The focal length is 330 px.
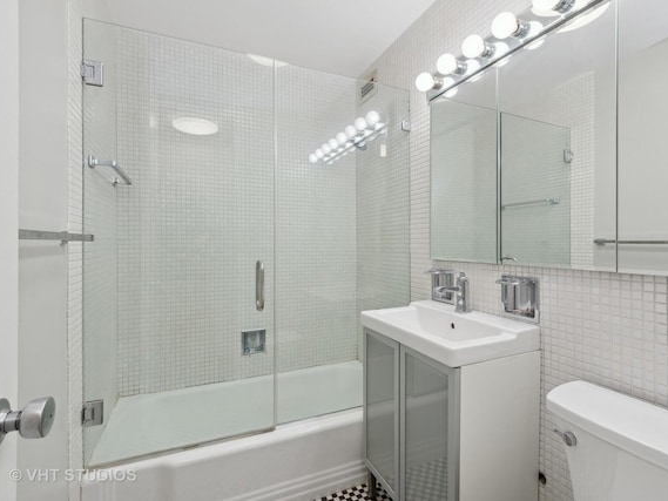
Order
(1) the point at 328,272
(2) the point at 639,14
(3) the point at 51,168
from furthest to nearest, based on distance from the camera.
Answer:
(1) the point at 328,272 → (3) the point at 51,168 → (2) the point at 639,14

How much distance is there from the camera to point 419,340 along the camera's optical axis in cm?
117

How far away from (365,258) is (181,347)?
50.2 inches

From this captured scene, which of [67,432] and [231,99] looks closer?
[67,432]

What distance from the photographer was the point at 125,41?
170 centimetres

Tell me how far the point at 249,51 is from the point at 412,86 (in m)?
1.13

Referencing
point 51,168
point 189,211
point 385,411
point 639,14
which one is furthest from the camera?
point 189,211

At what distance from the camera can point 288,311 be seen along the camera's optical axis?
2115 mm

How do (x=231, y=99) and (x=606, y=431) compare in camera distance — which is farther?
(x=231, y=99)

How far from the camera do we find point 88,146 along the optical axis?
149 cm

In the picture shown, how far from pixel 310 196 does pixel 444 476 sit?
1.64 m

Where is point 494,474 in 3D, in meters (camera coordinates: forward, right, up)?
(1.10, 0.55, -0.76)

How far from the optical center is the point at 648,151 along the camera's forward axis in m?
0.91

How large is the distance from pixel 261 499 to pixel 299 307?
3.30 ft

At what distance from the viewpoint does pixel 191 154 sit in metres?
1.92

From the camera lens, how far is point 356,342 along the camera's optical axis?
234cm

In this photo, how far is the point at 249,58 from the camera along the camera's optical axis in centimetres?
193

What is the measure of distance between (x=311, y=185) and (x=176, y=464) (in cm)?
162

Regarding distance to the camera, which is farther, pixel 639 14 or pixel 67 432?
pixel 67 432

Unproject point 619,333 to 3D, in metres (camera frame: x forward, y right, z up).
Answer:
(1.00, 0.89, -0.26)

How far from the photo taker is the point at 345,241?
2.30m

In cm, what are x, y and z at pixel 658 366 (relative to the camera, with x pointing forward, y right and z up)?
(91, 93, -33)

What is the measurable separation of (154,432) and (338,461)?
95 cm
